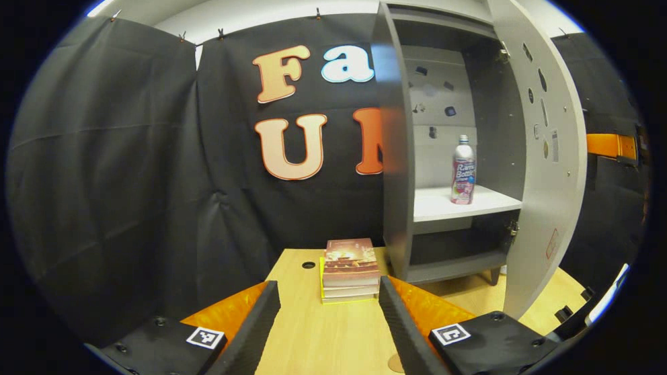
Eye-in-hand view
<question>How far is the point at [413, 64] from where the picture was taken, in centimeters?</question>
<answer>62.9</answer>
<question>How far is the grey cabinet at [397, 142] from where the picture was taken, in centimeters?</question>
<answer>50.3</answer>
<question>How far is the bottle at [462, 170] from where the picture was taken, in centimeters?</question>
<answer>46.5</answer>
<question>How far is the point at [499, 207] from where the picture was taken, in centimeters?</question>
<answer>43.2</answer>
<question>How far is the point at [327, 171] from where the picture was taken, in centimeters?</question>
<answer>92.1</answer>
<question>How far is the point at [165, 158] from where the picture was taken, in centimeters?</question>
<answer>66.1</answer>
